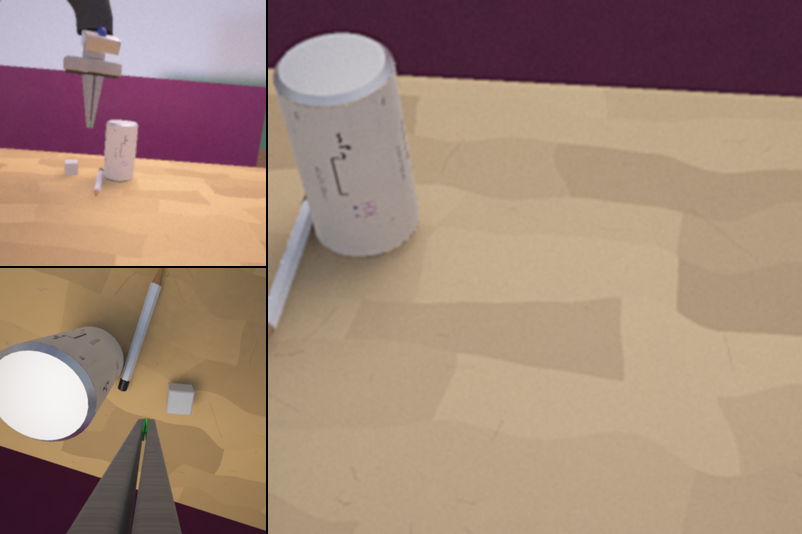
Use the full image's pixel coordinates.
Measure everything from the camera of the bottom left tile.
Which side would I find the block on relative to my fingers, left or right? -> right
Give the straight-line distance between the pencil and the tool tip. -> 4.3 in
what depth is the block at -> 9.4 in
